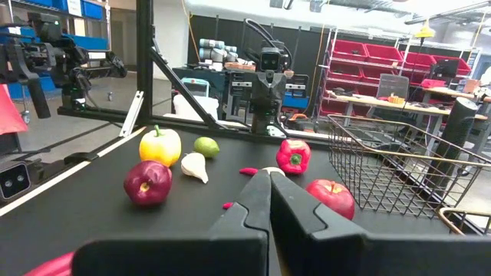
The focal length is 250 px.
[request] How far is it, along the gripper's heading, from the fingertips to the pepper at (294, 152)?
[reply] roughly 15.9 inches
[request] distance left right from fingers to the pepper at (294, 152)?
[reply] right 3.6 inches
